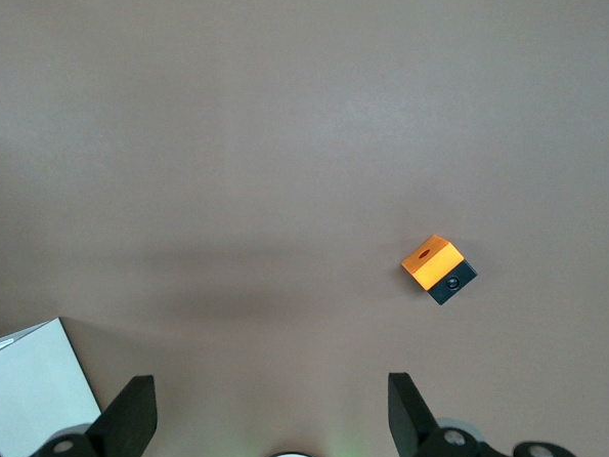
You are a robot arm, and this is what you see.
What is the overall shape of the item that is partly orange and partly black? A rectangular block
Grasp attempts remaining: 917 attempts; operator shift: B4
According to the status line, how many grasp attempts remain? 917 attempts
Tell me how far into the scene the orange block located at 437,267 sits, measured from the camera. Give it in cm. 57.3 centimetres.
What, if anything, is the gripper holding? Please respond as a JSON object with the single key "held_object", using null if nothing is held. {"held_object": null}
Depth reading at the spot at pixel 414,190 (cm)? 62.7 centimetres.
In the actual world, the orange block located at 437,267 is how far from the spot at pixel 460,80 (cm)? 28.5 centimetres.
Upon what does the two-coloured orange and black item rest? The orange and black item rests on a plain grey surface.
